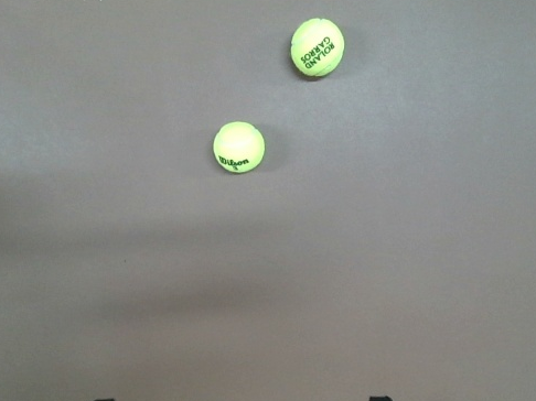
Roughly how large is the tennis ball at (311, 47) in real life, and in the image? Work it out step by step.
Physical size ≈ 6.5 cm
Opposite edges: (291, 47), (343, 47)
Size in the image = 343 - 291 = 52 px
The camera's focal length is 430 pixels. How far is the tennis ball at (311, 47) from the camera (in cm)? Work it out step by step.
Distance = focal length × physical size / size in the image = 430 × 6.5 / 52 = 53.8 cm
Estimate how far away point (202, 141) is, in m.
0.60
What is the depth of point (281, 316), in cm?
66.3
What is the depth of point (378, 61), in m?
0.58
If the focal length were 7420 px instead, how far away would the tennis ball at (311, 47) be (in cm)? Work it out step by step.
Distance = focal length × physical size / size in the image = 7420 × 6.5 / 52 = 927.5 cm
